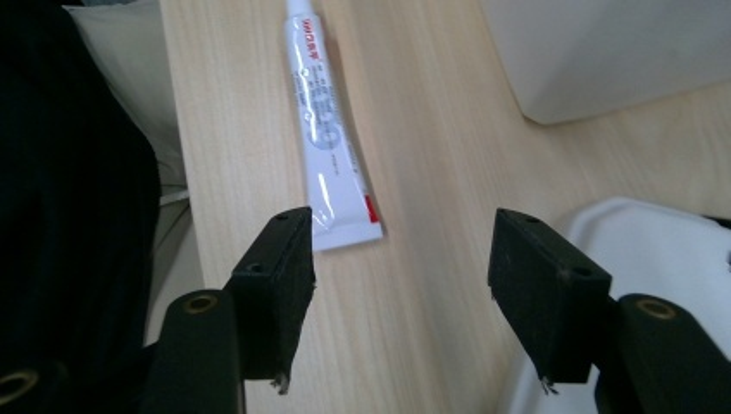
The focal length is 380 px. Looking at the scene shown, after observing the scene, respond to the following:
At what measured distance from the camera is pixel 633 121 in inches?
7.28

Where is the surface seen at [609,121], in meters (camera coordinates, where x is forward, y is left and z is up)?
(0.186, -0.122, 0.043)

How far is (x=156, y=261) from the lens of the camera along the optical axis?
29.0cm

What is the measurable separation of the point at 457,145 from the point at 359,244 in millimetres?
71

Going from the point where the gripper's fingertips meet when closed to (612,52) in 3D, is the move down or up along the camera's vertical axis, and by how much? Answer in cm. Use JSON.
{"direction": "up", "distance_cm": 5.8}

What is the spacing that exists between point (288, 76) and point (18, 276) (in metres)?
0.20

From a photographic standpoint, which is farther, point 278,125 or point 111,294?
point 111,294

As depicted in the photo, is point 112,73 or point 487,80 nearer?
point 487,80

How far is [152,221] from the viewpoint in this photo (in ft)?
0.94

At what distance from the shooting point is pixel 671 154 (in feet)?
0.59

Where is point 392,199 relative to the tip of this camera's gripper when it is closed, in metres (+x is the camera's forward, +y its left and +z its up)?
(0.078, -0.005, 0.010)

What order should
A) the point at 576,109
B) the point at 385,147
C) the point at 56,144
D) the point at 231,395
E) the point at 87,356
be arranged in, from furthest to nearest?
the point at 87,356, the point at 56,144, the point at 385,147, the point at 576,109, the point at 231,395

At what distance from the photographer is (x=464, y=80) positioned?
197 millimetres

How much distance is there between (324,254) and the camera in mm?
189

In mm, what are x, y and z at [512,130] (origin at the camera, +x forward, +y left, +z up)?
(190, -75, 39)

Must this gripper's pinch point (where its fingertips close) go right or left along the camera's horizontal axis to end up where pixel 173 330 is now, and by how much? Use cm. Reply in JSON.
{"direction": "left", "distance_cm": 4.0}

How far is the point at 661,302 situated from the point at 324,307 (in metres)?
0.14

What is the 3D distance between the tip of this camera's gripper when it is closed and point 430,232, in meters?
0.08

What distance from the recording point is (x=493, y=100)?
7.63 inches

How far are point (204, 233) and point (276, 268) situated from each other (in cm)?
14.0

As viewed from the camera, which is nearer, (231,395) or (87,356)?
(231,395)

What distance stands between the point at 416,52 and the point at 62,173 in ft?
0.76

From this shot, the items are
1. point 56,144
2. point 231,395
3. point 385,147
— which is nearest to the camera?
point 231,395

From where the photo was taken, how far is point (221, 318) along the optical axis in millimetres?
63

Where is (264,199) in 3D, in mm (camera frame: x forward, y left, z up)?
(196, 53, 4)

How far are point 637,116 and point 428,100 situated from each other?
4.07 inches

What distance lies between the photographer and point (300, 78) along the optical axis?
18.6 cm
